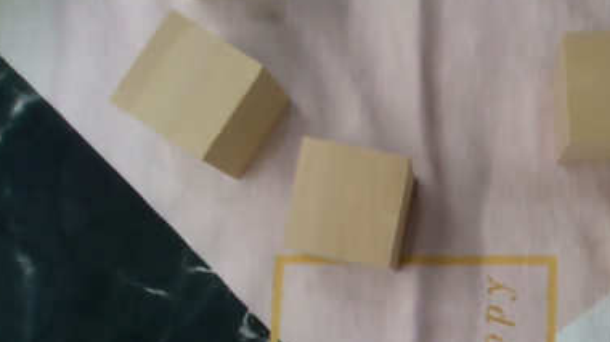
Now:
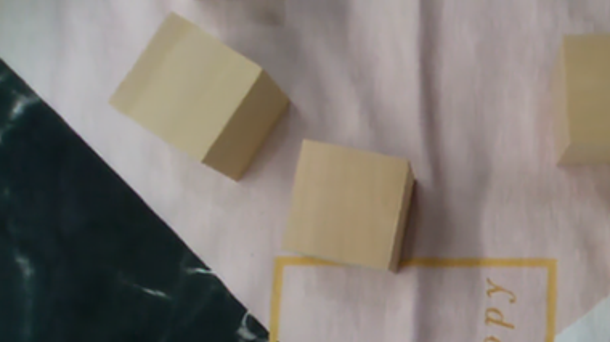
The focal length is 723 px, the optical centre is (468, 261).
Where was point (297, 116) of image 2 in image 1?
[298, 114]
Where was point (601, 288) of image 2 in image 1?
[601, 285]
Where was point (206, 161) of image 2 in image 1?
[206, 159]
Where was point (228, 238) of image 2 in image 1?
[229, 236]
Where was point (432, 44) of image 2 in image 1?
[433, 42]
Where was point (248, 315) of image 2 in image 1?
[249, 314]
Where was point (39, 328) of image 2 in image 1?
[40, 327]
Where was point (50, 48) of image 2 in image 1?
[50, 47]
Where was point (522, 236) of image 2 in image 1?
[523, 234]
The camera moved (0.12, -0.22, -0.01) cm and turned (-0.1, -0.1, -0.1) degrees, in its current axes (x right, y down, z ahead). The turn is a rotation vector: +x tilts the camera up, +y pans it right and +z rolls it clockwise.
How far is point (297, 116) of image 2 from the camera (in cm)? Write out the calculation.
In image 1: (298, 114)
Lens distortion: small
With the camera's turn undone = (298, 114) rotated by (0.1, 0.1, 0.1) degrees = (300, 112)
Shift in y = 112 - 116 = -4 px, too small to triangulate
Depth ≈ 44.5 cm
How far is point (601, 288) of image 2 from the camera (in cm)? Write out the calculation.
In image 1: (601, 285)
Lens distortion: small
With the camera's turn undone = (601, 285) rotated by (0.1, 0.1, 0.1) degrees = (602, 284)
Shift in y = 284 - 288 = -4 px, too small to triangulate
Depth ≈ 44.0 cm
